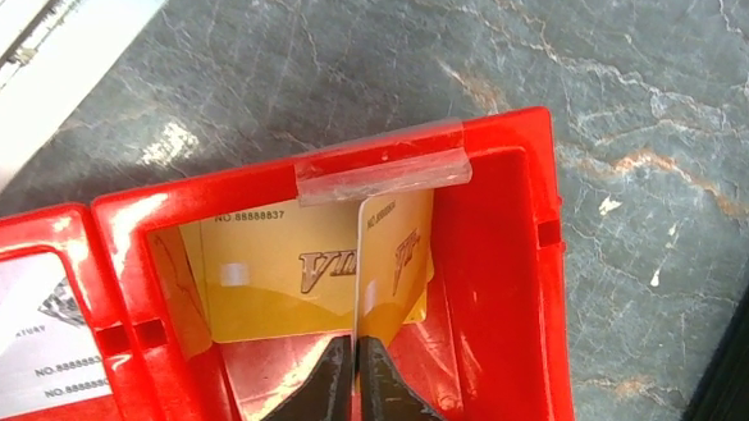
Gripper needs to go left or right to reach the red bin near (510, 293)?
Should be right.
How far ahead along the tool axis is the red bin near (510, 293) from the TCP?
Something like 3.0 centimetres.
